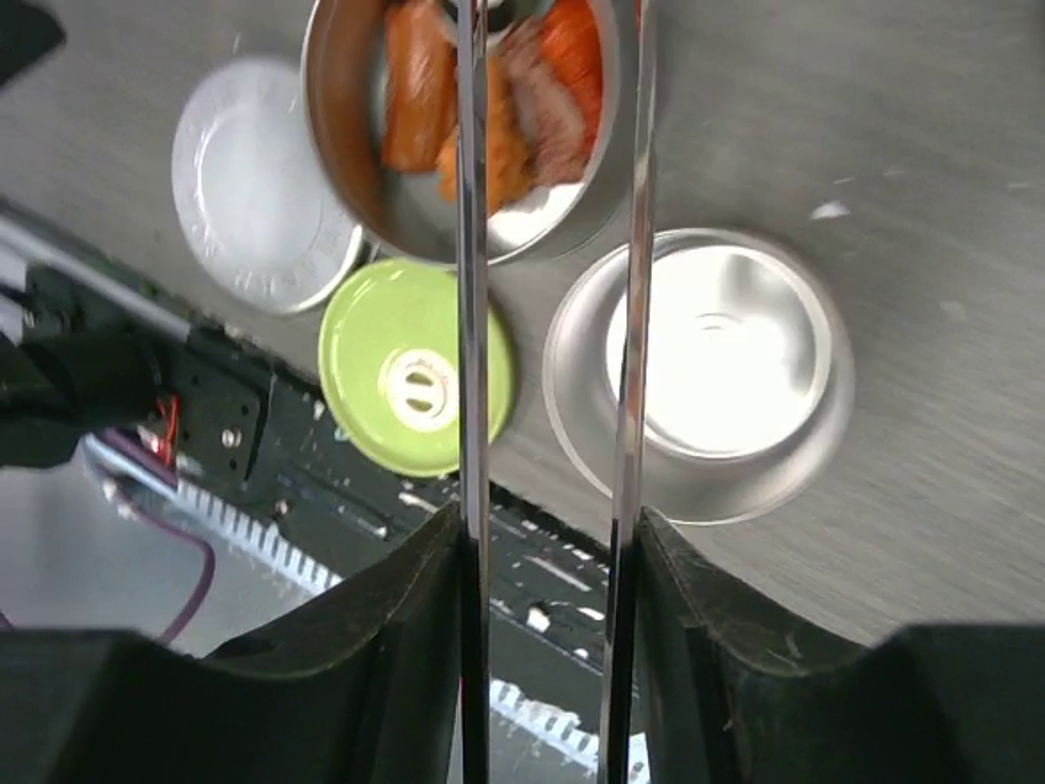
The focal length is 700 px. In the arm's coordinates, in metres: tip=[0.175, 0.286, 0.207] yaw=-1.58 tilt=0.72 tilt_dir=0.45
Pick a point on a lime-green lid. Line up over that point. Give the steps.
Lime-green lid: at (388, 330)
Spot straight below the gripper: (703, 381)
Offset right in the image: about -0.164 m
Offset up in the image: about 0.017 m
Image right, in the arm's axes = (cos(yaw), sin(yaw)) = (cos(-1.58), sin(-1.58)) = (-0.009, -1.000)
Image up, in the arm's axes = (-sin(yaw), cos(yaw)) = (1.000, -0.009)
Move = offset right * image right + offset up * image up = -0.164 * (-0.009, -1.000) + 0.017 * (1.000, -0.009) = (0.018, 0.164) m
New position = tip + move = (0.175, 0.286) + (0.018, 0.164) = (0.193, 0.450) m
Distance to move = sqrt(0.018^2 + 0.164^2) = 0.165 m
Lined up before the move (within 0.02 m)? 0.165 >= 0.02, so no
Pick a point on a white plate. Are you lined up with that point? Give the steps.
White plate: at (267, 227)
Spot straight below the gripper: (703, 381)
Offset right in the image: about -0.234 m
Offset up in the image: about 0.071 m
Image right, in the arm's axes = (cos(yaw), sin(yaw)) = (cos(-1.58), sin(-1.58)) = (-0.009, -1.000)
Image up, in the arm's axes = (-sin(yaw), cos(yaw)) = (1.000, -0.009)
Move = offset right * image right + offset up * image up = -0.234 * (-0.009, -1.000) + 0.071 * (1.000, -0.009) = (0.073, 0.233) m
New position = tip + move = (0.175, 0.286) + (0.073, 0.233) = (0.248, 0.519) m
Distance to move = sqrt(0.073^2 + 0.233^2) = 0.244 m
Lined up (within 0.02 m)? 0.244 >= 0.02, so no
